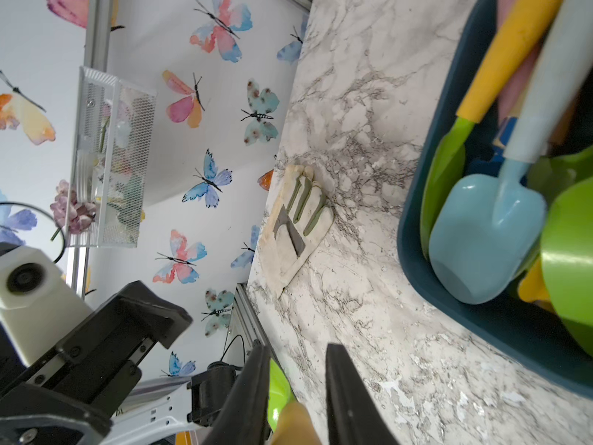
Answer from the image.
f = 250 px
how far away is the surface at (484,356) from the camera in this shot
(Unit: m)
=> 0.218 metres
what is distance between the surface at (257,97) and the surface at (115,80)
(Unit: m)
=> 0.334 metres
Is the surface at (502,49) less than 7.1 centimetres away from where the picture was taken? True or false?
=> false
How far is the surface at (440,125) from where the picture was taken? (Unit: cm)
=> 20.8 centimetres
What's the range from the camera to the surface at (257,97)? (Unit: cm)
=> 63.9 centimetres
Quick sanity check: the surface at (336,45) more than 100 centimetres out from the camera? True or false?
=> false
